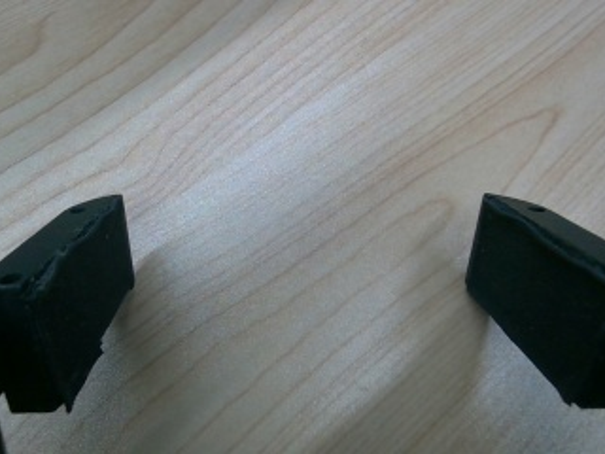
Tell me which of the spot at (539, 38) and the spot at (248, 292) sits nearer to the lens.

The closer one is the spot at (248, 292).

i need the depth for the spot at (479, 120)

That's 5.0 in.

Depth estimate for the spot at (51, 65), please.

Somewhere near 4.8 in.

quick q: the spot at (263, 91) under 3 in from the cam? (yes/no)

no

